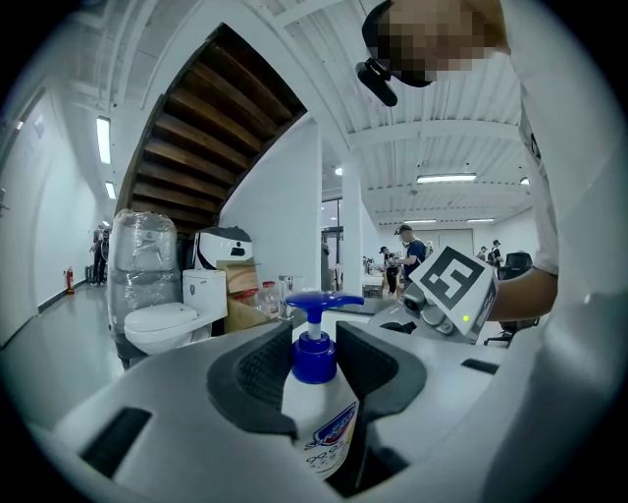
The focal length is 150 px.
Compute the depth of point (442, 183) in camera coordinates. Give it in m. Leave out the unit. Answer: 2.57
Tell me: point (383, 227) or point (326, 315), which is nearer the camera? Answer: point (326, 315)
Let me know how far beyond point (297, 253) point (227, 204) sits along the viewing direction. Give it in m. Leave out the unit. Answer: 0.66
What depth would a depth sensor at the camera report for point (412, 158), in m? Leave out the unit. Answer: 2.13
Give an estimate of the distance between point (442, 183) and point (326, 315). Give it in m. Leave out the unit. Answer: 3.87
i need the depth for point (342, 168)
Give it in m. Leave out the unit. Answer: 2.12
